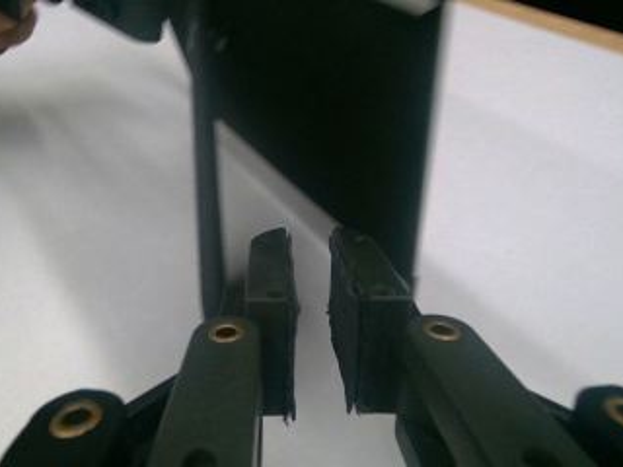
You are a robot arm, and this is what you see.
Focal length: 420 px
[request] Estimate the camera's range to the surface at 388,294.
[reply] 76 mm
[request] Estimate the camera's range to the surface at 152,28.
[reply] 179 mm
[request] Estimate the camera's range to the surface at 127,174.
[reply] 233 mm
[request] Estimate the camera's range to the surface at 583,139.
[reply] 274 mm
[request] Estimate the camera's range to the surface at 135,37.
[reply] 181 mm
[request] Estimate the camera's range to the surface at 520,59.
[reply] 344 mm
